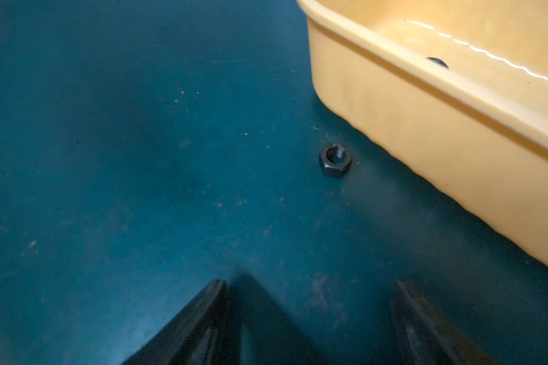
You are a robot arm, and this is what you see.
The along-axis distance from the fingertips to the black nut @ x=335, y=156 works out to 7 centimetres.
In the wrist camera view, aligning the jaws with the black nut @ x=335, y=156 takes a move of 2 centimetres to the right and 4 centimetres up.
